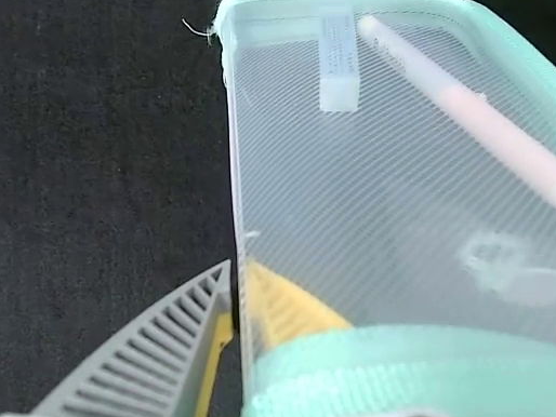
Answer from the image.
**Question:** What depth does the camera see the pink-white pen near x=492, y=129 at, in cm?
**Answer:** About 18.9 centimeters.

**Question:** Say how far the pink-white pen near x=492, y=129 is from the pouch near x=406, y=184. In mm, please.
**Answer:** About 39 millimeters.

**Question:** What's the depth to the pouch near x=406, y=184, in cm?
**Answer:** About 20.3 centimeters.

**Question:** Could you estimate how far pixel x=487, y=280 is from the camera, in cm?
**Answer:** About 18.4 centimeters.

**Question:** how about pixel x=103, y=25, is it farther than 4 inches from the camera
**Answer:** Yep.

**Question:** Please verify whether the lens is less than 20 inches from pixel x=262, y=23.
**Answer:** Yep.

